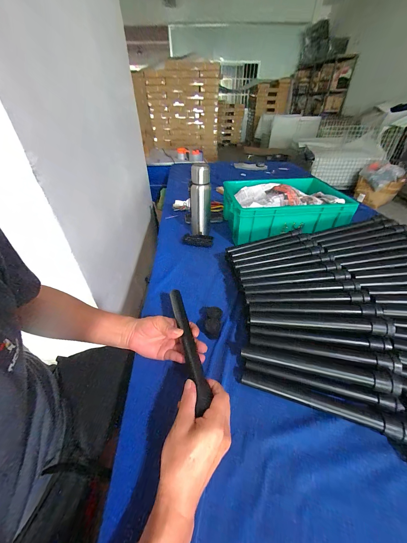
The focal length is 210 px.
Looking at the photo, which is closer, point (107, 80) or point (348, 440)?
point (348, 440)

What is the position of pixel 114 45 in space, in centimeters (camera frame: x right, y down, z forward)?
(-38.0, -96.2, 89.2)

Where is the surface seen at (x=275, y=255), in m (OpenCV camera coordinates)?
(0.198, -0.044, 0.574)

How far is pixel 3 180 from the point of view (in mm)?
524

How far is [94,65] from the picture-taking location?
0.892 meters

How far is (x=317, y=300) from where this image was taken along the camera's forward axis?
440 mm

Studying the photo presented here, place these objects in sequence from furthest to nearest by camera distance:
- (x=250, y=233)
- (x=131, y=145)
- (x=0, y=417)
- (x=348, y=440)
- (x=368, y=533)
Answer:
(x=131, y=145)
(x=250, y=233)
(x=348, y=440)
(x=368, y=533)
(x=0, y=417)

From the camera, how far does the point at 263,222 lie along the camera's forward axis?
0.697m

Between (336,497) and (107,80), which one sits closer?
(336,497)

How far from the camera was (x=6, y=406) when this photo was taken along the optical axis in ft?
0.716

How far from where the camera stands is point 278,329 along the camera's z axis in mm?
417

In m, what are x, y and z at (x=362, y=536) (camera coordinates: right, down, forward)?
(0.185, 0.309, 0.245)

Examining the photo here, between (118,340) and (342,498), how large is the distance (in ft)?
1.324

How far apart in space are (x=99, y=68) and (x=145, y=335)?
116.4 cm

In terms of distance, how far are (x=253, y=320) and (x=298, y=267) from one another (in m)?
0.206

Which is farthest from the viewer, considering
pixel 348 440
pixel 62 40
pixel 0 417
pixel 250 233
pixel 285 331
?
pixel 62 40

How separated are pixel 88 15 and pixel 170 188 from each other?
77.5cm

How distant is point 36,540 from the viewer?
296 mm

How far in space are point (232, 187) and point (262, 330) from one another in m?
0.623

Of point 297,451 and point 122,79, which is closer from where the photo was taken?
point 297,451

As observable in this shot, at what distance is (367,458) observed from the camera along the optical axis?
0.297 m

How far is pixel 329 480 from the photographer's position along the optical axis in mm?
280

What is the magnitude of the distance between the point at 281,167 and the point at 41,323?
1708 mm
